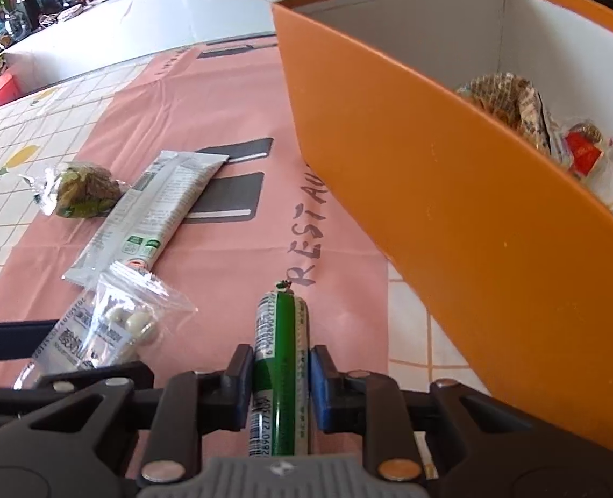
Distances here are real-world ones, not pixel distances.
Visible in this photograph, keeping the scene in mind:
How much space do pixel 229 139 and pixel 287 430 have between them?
0.825 feet

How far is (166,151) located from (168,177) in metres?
0.042

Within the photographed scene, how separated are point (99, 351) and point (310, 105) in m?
0.168

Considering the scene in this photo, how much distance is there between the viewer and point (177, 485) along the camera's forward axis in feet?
0.164

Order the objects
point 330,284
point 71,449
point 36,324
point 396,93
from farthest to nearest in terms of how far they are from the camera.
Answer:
point 330,284
point 36,324
point 396,93
point 71,449

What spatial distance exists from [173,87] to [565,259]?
407mm

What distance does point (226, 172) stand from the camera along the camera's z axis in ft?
0.932

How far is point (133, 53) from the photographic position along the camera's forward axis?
62.10 inches

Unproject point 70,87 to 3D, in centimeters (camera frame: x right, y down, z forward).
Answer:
(-34.3, -24.1, 48.6)

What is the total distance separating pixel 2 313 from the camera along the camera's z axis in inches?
9.14

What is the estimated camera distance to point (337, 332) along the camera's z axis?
194 mm

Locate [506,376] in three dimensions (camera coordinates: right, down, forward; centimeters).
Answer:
(8.2, 5.1, 14.5)

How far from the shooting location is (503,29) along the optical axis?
28.0 centimetres

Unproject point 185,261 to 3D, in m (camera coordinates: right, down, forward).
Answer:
(-0.073, 0.007, 0.236)

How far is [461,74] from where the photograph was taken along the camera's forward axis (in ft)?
0.978

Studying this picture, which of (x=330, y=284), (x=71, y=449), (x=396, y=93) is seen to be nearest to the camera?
(x=71, y=449)

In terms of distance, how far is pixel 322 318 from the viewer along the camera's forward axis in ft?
0.656

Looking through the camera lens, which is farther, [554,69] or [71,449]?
[554,69]

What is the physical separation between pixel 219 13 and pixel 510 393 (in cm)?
171.5

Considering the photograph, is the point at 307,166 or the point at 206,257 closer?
the point at 206,257

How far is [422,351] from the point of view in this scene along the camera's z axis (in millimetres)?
182

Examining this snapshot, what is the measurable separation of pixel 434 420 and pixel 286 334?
0.213ft
